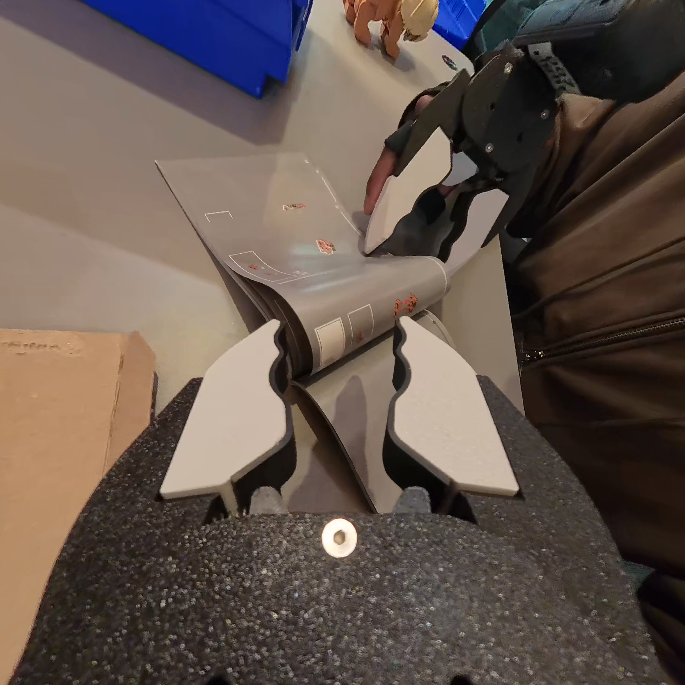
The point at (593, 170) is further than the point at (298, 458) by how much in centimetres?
14.8 cm
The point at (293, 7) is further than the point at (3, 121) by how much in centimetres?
5.5 cm
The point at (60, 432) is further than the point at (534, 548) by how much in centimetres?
8.1 cm
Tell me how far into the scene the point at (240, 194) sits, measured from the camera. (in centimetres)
22.3 cm
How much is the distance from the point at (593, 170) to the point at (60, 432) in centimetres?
51.3 cm
